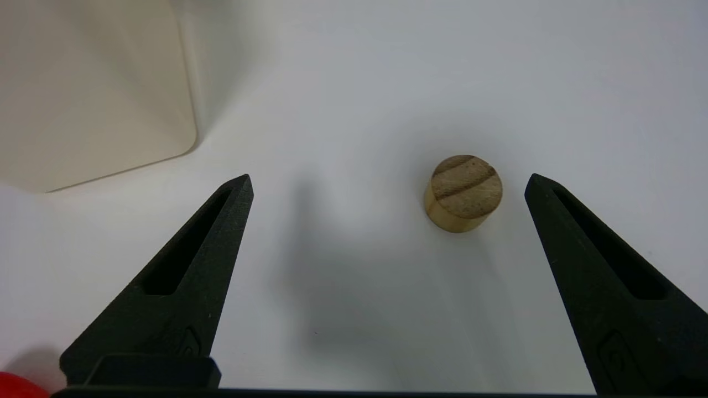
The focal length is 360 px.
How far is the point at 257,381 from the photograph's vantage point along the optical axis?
0.505ft

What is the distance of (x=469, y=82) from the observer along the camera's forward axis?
21.2cm

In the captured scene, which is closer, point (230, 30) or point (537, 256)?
point (537, 256)

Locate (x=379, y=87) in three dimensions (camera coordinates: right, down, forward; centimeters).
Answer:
(1.3, -6.7, 21.0)

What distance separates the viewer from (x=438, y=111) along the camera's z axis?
0.670ft

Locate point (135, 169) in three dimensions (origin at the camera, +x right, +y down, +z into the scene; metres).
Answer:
(-0.119, -0.017, 0.192)

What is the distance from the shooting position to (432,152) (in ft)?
0.638

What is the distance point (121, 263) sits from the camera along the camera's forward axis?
0.174m

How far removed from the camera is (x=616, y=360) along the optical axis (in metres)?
0.072

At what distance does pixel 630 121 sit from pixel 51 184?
31.7cm

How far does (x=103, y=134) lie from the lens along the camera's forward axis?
16.4cm

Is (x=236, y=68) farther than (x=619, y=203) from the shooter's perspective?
Yes

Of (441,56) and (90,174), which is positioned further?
(441,56)

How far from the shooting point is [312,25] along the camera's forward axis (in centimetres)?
22.5

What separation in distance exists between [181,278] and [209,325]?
13 mm

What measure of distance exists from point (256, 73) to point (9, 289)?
165 mm

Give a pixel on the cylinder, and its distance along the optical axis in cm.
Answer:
[464, 193], 15.7 cm

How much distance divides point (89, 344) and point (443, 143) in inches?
6.84
